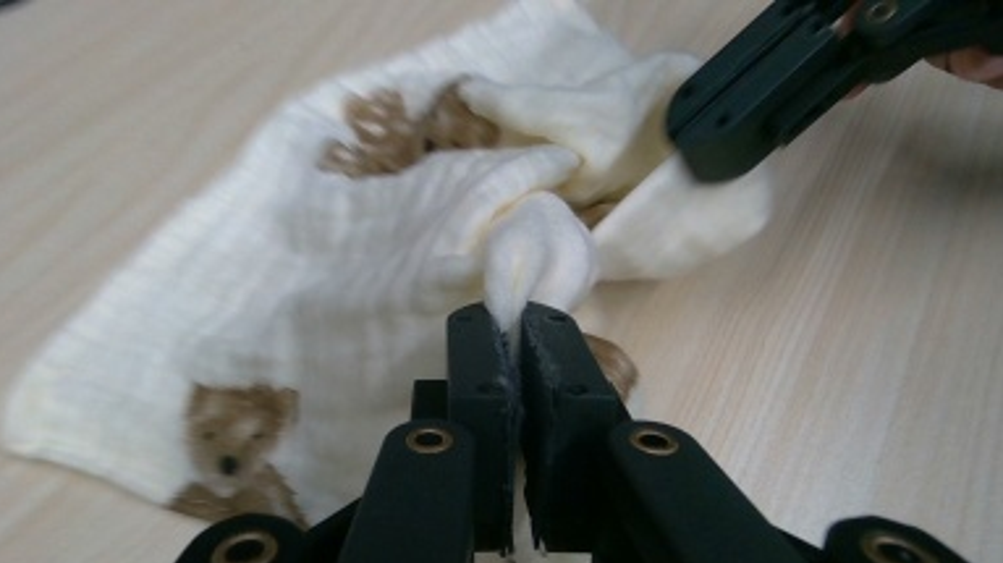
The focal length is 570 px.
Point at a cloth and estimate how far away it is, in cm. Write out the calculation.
Pixel: (226, 401)
Opposite edges: (70, 466), (688, 57)
Apparent size = sqrt((688 - 70)^2 + (466 - 57)^2) = 741 px
Real size ≈ 20.5 cm
Depth = focal length * real size / apparent size = 570 * 20.5 / 741 = 15.8 cm
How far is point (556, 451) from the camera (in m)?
0.07
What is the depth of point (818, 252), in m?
0.20
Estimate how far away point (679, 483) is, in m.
0.06
